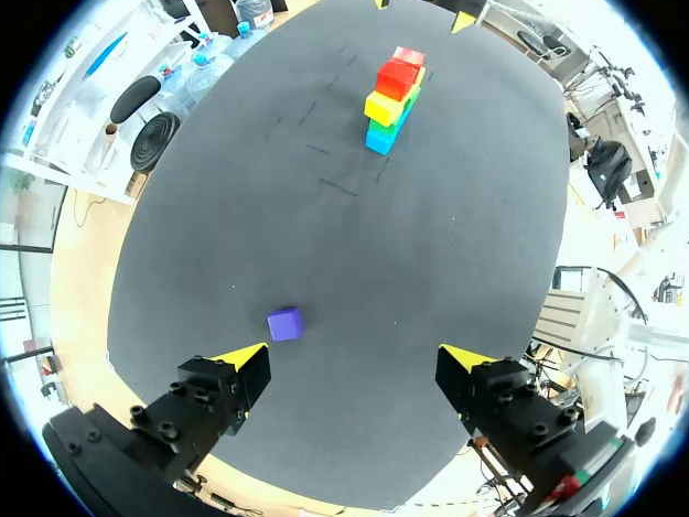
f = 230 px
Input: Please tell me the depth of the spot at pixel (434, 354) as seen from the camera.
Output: 0.265m
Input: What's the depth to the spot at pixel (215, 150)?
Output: 0.275m
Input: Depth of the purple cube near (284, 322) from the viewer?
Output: 0.237m
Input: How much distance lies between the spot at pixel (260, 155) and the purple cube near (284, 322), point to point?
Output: 0.214m
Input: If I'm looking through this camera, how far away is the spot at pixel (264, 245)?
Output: 0.270m
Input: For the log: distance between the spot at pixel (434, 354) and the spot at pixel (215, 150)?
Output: 0.416m
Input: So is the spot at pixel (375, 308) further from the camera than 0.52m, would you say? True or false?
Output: false
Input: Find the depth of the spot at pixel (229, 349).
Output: 0.262m
